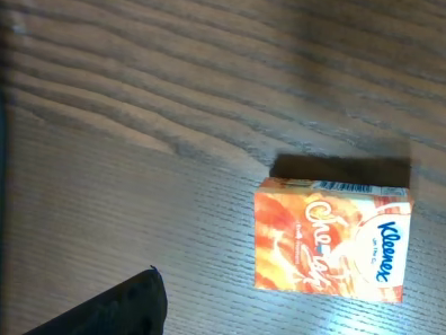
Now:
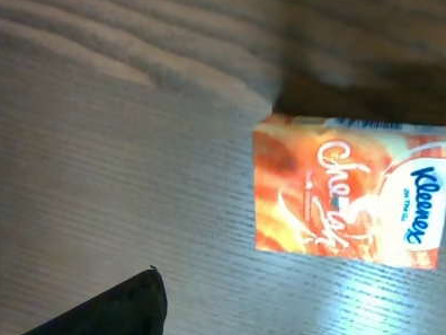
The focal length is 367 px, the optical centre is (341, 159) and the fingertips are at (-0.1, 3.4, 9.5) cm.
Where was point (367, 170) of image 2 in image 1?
[344, 224]
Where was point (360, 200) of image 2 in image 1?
[339, 247]
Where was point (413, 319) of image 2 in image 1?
out of view
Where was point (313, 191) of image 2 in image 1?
[302, 240]
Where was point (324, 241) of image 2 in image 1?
[311, 281]
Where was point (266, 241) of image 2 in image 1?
[263, 281]
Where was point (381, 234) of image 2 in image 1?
[355, 274]
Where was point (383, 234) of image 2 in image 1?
[357, 274]
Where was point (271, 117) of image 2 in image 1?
[269, 180]
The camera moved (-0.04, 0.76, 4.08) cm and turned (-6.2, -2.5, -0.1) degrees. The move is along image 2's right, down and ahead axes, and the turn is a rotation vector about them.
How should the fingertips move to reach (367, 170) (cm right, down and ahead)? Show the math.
In image 1: (344, 224)
Lens distortion: small
Without the rotation = (344, 224) rotated by (6.2, 2.5, 0.1) degrees = (360, 184)
Parallax in y = 184 - 170 = 14 px
Pixels from centre = 184 - 159 = 25 px
Depth = (focal length * move down - pixels from centre * move ahead) / parallax = (367 * 0.76 - 25 * 4.08) / 14 = (278.92 - 102) / 14 = 176.92 / 14 = 12.6 cm
Right of the camera = (x - centre x) * depth / focal length = (367 - 341) * 12.6 / 367 = 0.9 cm
Down from the camera = (y - centre y) * depth / focal length = (170 - 159) * 12.6 / 367 = 0.4 cm
Offset = (right, down, depth) - fingertips = (0.9, 0.4, 12.6) - (-0.1, 3.4, 9.5) = (1.0, -3.0, 3.1) cm
If I closed now, would that point be between the fingertips? no
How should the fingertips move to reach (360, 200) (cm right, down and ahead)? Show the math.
In image 1: (339, 247)
Lens distortion: small
Without the rotation = (339, 247) rotated by (6.2, 2.5, 0.1) degrees = (355, 206)
Parallax in y = 206 - 200 = 6 px, too small to triangulate
Depth by eye ~ 13.7 cm
Right of the camera = (x - centre x) * depth / focal length = (360 - 341) * 13.7 / 367 = 0.7 cm
Down from the camera = (y - centre y) * depth / focal length = (200 - 159) * 13.7 / 367 = 1.5 cm
Offset = (right, down, depth) - fingertips = (0.7, 1.5, 13.7) - (-0.1, 3.4, 9.5) = (0.8, -1.9, 4.2) cm
If I closed now, would that point be between the fingertips? no
